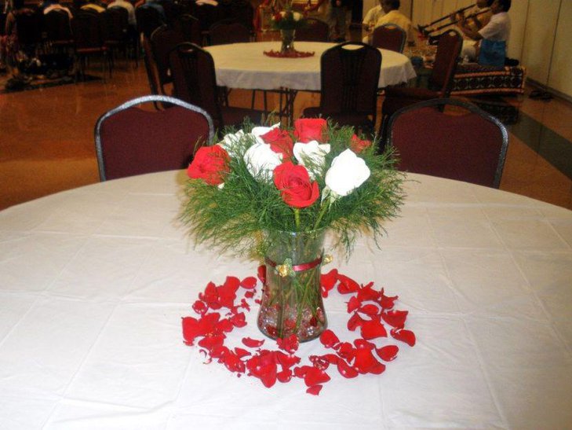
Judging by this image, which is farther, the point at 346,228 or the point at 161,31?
the point at 161,31

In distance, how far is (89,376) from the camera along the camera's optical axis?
1.04 meters

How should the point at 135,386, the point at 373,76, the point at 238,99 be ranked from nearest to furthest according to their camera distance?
the point at 135,386
the point at 373,76
the point at 238,99

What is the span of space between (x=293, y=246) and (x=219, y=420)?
321 mm

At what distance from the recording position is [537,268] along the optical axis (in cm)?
142

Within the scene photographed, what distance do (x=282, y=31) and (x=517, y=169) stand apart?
82.9 inches

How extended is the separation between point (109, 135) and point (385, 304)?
1.38m

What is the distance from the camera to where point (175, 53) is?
3.50 metres

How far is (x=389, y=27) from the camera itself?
536cm

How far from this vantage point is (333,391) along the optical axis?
1002mm

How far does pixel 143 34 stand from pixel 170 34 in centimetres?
317

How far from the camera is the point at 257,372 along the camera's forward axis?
3.38 ft

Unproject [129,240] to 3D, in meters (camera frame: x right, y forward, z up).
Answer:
(-0.44, 1.57, -0.07)

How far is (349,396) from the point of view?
992 mm

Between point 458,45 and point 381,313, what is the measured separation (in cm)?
326

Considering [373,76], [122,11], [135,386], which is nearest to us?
[135,386]

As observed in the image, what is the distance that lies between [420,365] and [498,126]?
1335mm

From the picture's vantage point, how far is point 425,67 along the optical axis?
6866mm

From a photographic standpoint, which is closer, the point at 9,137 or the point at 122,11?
the point at 9,137

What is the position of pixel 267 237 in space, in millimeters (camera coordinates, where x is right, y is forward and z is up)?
(-34, 1024, -40)

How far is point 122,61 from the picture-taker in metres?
9.71

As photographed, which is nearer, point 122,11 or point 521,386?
point 521,386

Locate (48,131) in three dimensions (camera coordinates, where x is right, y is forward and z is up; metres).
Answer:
(-2.24, 5.31, 0.78)
